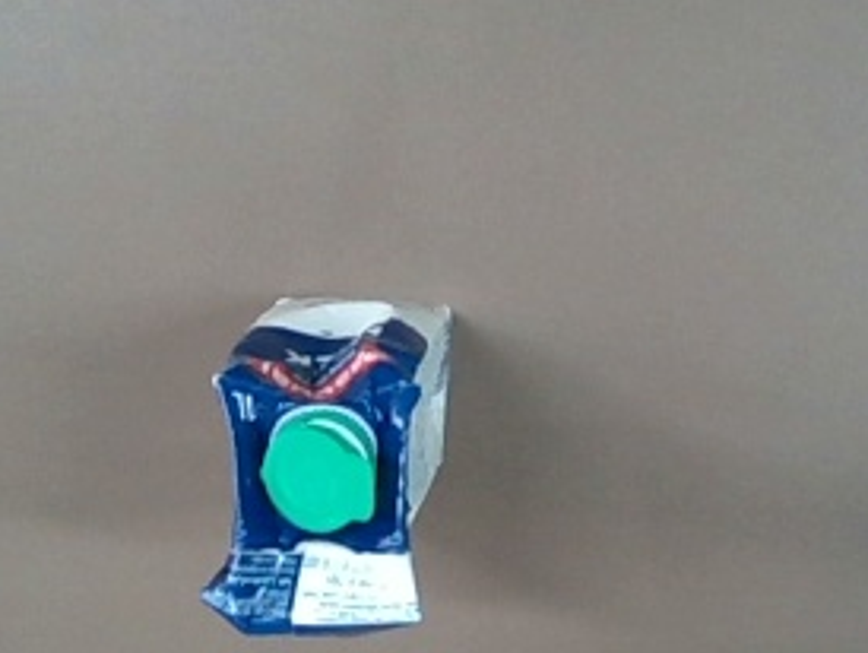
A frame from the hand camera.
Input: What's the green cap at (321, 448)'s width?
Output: The breadth of the green cap at (321, 448) is about 3.3cm.
